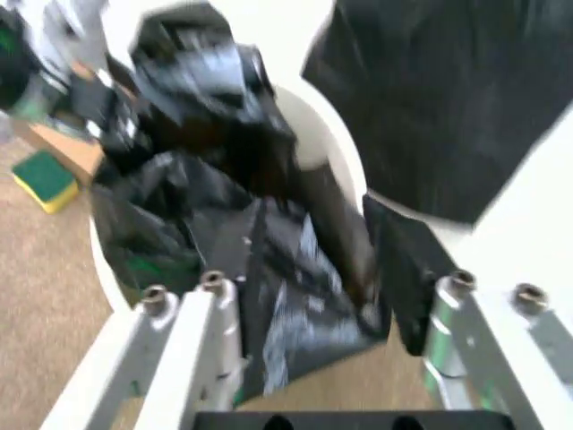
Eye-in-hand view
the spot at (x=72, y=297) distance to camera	0.503 metres
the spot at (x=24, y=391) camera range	0.419 metres
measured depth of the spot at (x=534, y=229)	0.457 metres
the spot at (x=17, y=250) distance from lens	0.530 metres
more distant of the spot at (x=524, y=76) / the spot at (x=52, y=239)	the spot at (x=52, y=239)
